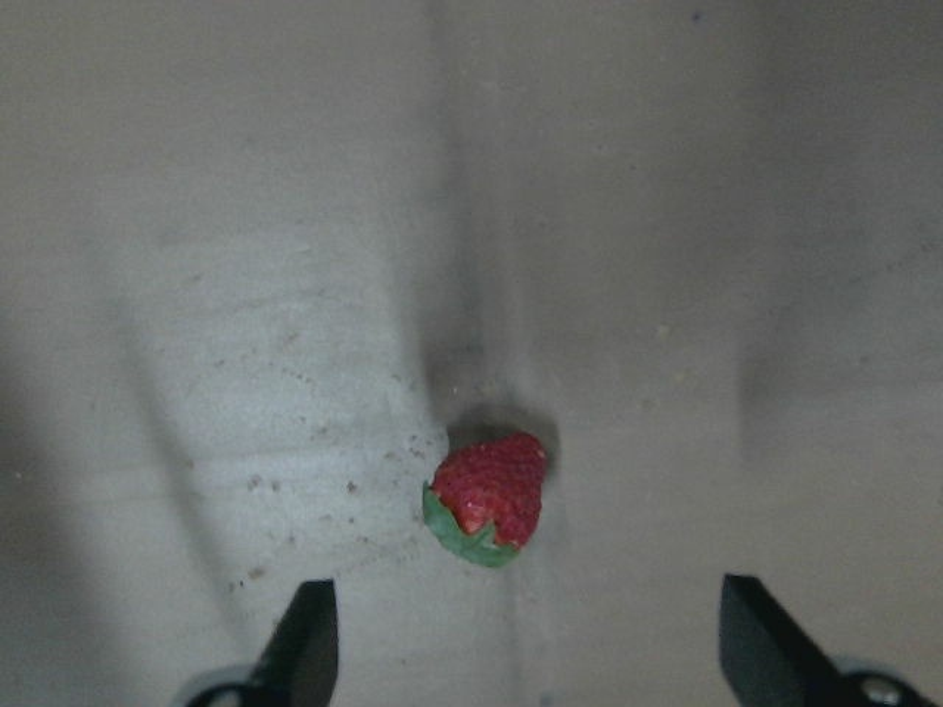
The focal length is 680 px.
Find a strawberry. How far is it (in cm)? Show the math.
Pixel: (482, 494)
Edges: (473, 562), (489, 442)
Apparent span = sqrt((489 - 473)^2 + (562 - 442)^2) = 121 px
Actual span ≈ 3.1 cm
Distance = focal length * actual span / apparent span = 680 * 3.1 / 121 = 17.4 cm
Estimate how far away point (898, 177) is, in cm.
17.3
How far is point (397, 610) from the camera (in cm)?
20.9
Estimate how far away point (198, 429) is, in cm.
19.4
